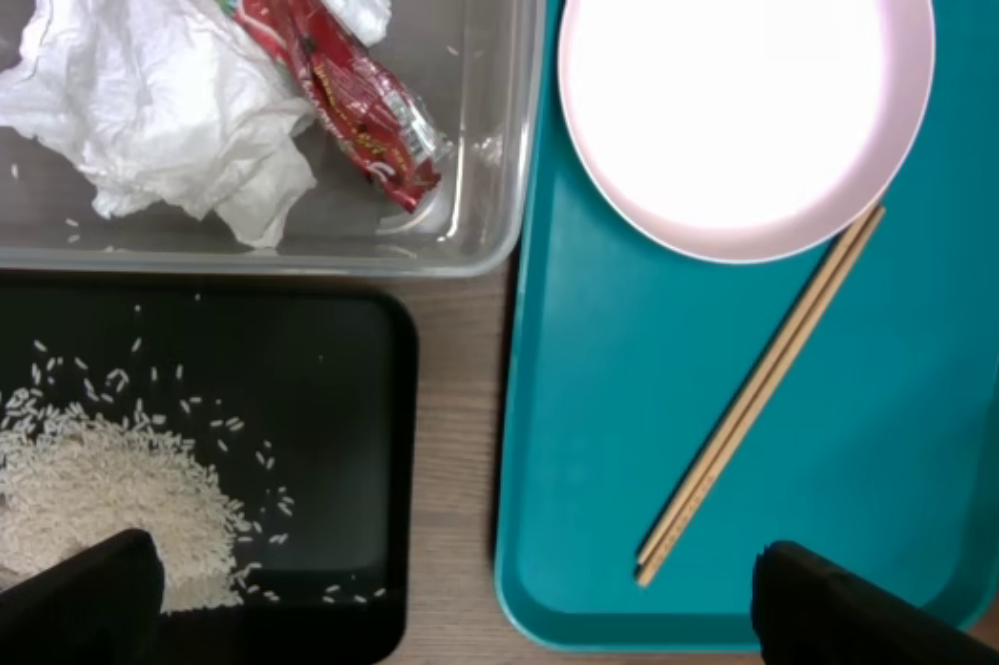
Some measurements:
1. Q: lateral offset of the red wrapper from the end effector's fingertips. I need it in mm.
left by 38
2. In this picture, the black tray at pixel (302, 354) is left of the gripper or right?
left
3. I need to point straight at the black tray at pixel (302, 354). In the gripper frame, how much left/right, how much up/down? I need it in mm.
left by 79, then down by 69
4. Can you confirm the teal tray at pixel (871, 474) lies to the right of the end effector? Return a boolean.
True
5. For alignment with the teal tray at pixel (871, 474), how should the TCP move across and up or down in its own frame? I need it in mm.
right by 239, then down by 152
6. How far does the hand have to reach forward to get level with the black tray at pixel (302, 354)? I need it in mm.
207
